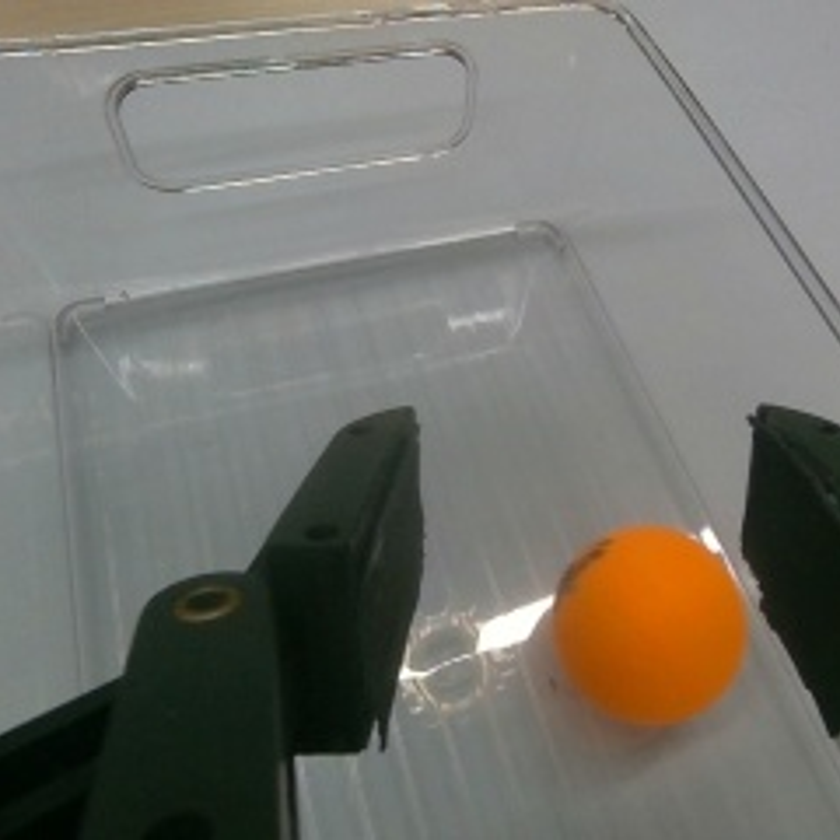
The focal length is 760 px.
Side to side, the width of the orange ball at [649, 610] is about 4.0 centimeters.
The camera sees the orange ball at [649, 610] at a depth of 15.2 centimeters.
